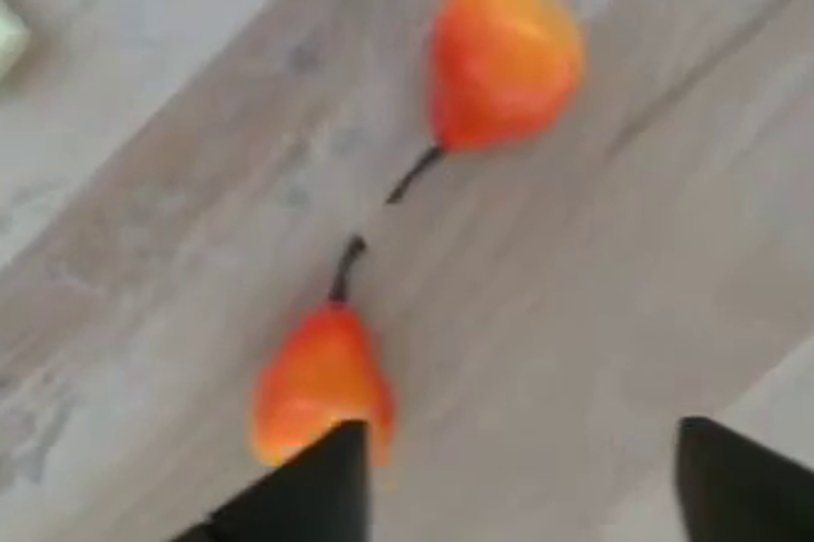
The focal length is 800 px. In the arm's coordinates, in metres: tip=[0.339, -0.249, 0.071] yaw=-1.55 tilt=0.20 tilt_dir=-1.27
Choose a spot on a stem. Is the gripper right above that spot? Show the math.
Stem: at (354, 251)
Spot straight below the gripper: (431, 301)
Error right in the picture: about -0.017 m
Error up in the picture: about 0.012 m
Picture right, in the arm's axes = (cos(yaw), sin(yaw)) = (cos(-1.55), sin(-1.55)) = (0.021, -1.000)
Picture up, in the arm's axes = (-sin(yaw), cos(yaw)) = (1.000, 0.021)
Move = error right * picture right + error up * picture up = -0.017 * (0.021, -1.000) + 0.012 * (1.000, 0.021) = (0.012, 0.017) m
Goal = tip + move = (0.339, -0.249) + (0.012, 0.017) = (0.351, -0.232) m
Length of the move = sqrt(0.012^2 + 0.017^2) = 0.021 m
Lined up (within 0.02 m)? 0.021 >= 0.02, so no
